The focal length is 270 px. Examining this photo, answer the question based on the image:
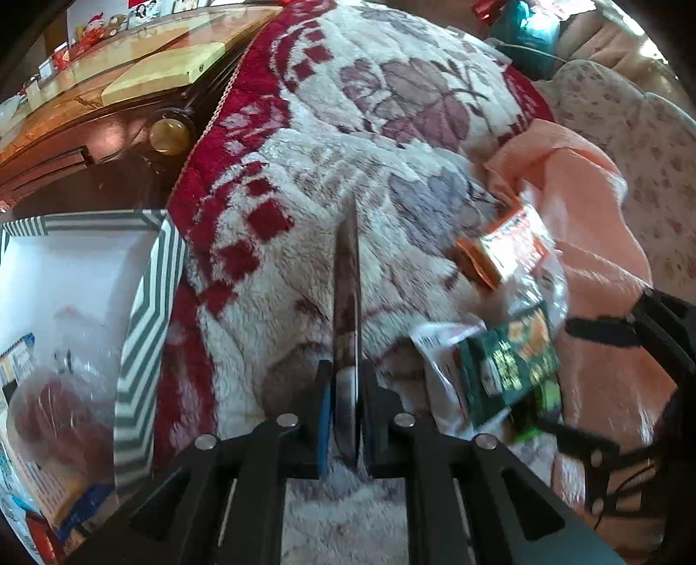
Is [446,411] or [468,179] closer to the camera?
[446,411]

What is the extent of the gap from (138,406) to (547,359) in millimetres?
223

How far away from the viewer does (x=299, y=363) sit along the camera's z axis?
0.136 m

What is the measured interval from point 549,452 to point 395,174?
287 millimetres

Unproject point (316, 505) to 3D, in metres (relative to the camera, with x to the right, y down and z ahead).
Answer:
(-0.014, 0.105, 0.107)

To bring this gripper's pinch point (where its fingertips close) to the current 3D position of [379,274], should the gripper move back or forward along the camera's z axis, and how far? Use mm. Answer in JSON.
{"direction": "forward", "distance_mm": 35}

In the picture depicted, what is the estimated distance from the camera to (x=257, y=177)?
6.92 inches

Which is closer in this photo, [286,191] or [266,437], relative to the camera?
[266,437]

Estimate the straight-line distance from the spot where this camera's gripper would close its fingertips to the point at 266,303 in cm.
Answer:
5.6

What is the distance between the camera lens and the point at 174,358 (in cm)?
12.3

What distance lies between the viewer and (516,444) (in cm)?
13.8

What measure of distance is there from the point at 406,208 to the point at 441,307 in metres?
0.081

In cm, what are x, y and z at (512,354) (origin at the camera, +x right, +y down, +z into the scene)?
(9.7, 3.2, 13.0)

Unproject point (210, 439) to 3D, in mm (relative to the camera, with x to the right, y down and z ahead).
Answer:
(-43, 45, 70)

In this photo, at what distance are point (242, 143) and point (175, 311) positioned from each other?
0.502 ft

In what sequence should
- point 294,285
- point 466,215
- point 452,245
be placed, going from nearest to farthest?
point 294,285 → point 452,245 → point 466,215

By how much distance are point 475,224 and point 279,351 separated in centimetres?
20.5

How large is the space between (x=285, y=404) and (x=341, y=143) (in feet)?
0.686

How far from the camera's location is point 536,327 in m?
0.138

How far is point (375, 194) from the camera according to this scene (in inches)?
7.47

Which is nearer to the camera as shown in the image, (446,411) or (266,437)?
(266,437)

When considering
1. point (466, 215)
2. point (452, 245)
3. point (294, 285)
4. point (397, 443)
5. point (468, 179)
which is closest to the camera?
point (397, 443)

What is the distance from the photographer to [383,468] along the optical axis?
65 millimetres

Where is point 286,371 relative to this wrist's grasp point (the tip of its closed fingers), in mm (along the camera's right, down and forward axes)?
(-30, 3, 2)

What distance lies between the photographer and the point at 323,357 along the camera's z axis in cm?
13.9

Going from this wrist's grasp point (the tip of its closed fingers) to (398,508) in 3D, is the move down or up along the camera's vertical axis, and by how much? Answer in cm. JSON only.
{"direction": "down", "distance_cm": 8.2}

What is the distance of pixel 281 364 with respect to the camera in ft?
0.439
